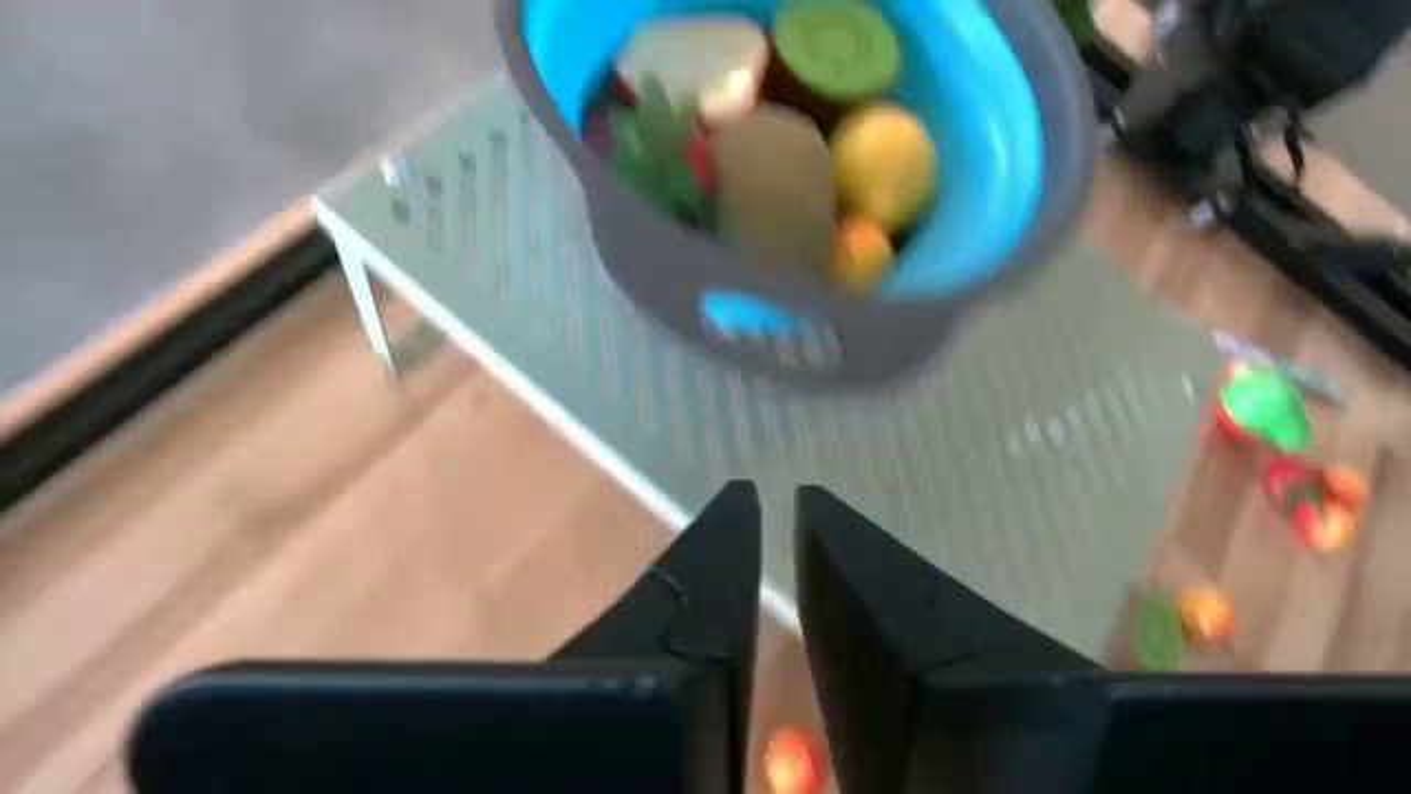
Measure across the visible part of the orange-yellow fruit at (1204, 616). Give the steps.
Physical size ≈ 3.3 cm
Edges: (1204, 585), (1204, 640)
Size in the image = 640 - 585 = 55 px
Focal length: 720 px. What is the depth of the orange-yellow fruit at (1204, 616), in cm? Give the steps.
Depth = focal length * physical size / size in the image = 720 * 3.3 / 55 = 43.2 cm
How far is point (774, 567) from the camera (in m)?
0.24
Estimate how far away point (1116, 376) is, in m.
0.31
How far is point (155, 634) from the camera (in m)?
0.31
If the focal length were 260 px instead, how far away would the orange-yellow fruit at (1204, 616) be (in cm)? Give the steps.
Depth = focal length * physical size / size in the image = 260 * 3.3 / 55 = 15.6 cm
